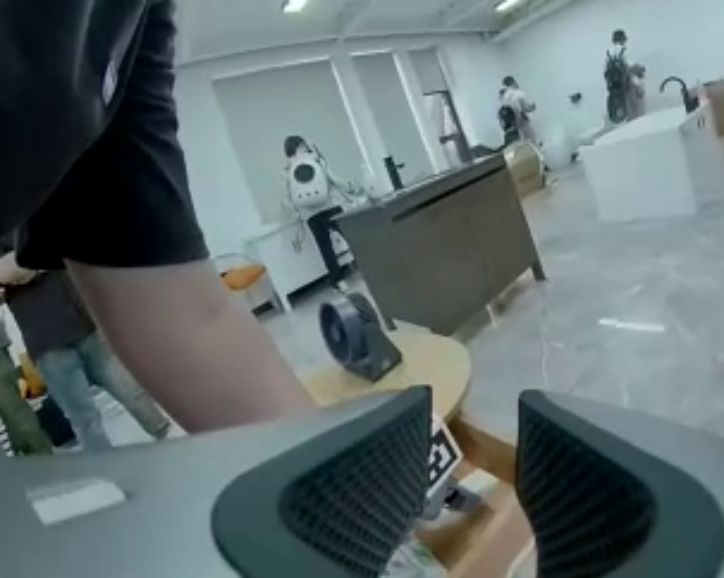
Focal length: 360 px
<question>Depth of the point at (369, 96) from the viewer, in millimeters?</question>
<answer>4281</answer>
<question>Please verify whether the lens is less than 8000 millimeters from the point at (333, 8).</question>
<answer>Yes</answer>
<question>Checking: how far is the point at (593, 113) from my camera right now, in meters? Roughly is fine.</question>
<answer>3.94</answer>
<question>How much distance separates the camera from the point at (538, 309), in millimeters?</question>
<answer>1557</answer>
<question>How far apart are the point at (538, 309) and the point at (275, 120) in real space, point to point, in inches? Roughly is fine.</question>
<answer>138</answer>
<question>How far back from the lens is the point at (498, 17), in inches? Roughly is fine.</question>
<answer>161</answer>
